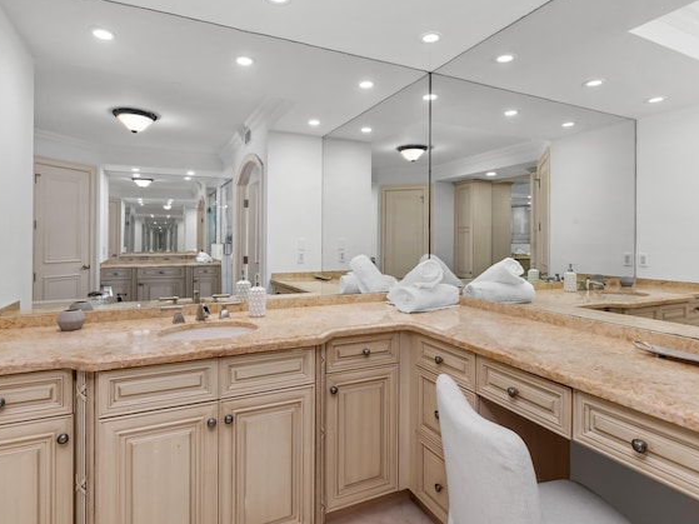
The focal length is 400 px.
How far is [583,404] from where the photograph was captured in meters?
1.17

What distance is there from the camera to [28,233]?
172 centimetres

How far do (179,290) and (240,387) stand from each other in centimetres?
76

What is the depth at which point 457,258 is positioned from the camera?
2.56m

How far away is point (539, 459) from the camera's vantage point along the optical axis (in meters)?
1.68

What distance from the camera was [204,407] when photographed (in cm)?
147

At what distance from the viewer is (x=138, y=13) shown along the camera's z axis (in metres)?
1.87

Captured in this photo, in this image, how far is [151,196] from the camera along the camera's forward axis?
198 cm

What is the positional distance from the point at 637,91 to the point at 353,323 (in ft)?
4.81

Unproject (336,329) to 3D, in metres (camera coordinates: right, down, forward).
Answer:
(-0.06, 0.30, 1.78)

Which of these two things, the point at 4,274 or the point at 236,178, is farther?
the point at 236,178

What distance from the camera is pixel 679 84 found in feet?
4.54

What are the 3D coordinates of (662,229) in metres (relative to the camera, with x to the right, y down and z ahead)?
(1.13, -0.12, 1.47)

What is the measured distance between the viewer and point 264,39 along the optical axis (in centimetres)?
214

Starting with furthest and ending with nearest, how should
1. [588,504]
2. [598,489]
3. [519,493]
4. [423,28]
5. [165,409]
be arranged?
[423,28]
[598,489]
[165,409]
[588,504]
[519,493]

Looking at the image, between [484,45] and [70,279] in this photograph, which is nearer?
[70,279]

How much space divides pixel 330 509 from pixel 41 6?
2.57 metres

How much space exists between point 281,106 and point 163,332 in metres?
1.44

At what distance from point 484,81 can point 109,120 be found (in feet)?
6.70

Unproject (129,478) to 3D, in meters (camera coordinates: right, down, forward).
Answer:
(-0.76, 0.75, 1.37)

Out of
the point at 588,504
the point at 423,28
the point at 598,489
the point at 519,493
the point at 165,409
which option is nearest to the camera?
the point at 519,493

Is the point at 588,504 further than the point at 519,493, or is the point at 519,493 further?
the point at 588,504

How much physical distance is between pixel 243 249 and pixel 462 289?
54.4 inches
